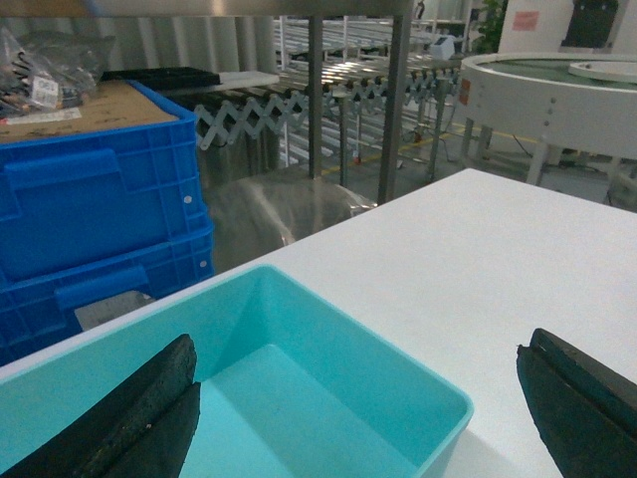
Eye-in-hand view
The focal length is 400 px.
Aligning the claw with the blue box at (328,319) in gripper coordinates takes 0.3 inches left and 6.2 inches down.
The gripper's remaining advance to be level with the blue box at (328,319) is 7.6 inches.
